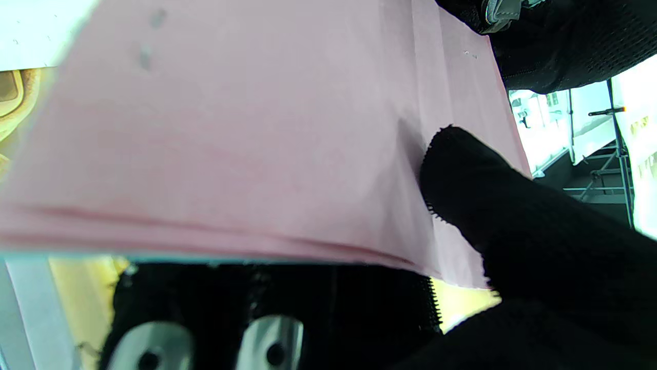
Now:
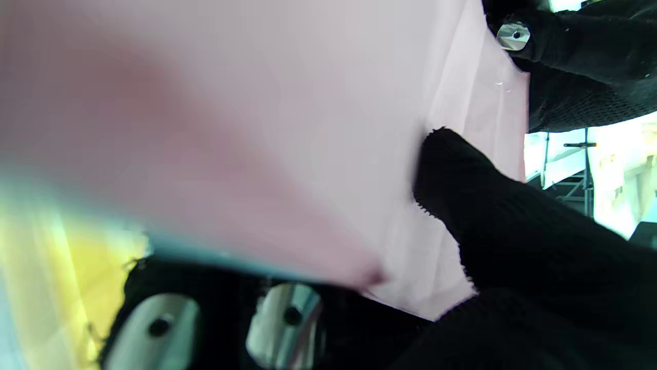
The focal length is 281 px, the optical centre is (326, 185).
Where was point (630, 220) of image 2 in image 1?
out of view
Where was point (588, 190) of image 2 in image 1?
[623, 158]
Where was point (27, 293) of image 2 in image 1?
[83, 313]
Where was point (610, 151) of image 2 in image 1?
[640, 113]
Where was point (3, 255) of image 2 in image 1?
[58, 280]
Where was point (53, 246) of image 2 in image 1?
[100, 268]
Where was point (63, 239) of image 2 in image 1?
[109, 260]
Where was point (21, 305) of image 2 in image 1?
[78, 325]
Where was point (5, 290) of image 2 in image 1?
[63, 312]
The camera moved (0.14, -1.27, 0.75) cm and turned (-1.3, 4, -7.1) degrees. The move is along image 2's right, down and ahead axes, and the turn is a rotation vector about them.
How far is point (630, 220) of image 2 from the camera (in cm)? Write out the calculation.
Same point in image 1: out of view, so can't triangulate
Depth ~ 141.8 cm
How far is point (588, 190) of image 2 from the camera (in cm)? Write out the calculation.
Same point in image 1: (623, 158)
Lens distortion: small
Corrected for the turn = (623, 158) rotated by (1.3, -4, 7.1) degrees = (586, 187)
Disparity in y = 187 - 190 = -3 px, too small to triangulate
Depth ~ 119.3 cm
